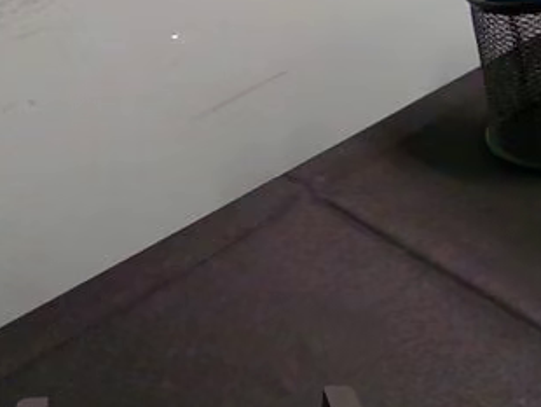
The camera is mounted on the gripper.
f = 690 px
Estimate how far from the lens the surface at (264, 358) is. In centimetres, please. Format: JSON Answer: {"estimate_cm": 33.5}
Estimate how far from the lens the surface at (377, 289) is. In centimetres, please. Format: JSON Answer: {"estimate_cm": 35.3}
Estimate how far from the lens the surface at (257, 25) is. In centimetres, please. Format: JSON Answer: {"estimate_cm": 70.7}
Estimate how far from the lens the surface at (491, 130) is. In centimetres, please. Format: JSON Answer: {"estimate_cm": 42.1}
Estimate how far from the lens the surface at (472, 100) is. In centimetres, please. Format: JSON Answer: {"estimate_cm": 47.6}
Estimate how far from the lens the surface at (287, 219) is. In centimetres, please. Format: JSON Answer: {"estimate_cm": 42.5}
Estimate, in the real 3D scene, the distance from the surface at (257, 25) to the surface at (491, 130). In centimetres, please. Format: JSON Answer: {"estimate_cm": 34.8}
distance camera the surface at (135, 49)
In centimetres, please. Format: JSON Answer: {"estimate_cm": 65.9}
